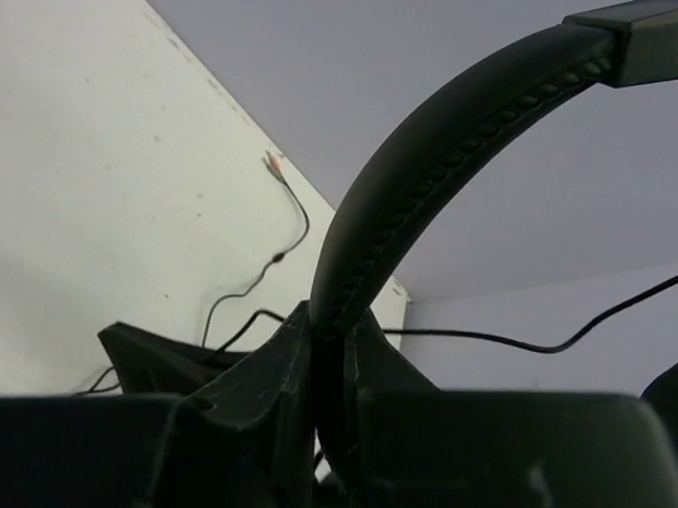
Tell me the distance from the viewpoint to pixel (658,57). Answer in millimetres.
87 mm
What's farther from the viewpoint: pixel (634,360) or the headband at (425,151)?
pixel (634,360)
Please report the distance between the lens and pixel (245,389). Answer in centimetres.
8.3 cm
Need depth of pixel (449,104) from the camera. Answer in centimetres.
9.0 cm
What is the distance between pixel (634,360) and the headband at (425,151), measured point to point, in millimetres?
843 mm
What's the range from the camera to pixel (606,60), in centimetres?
8.5 cm
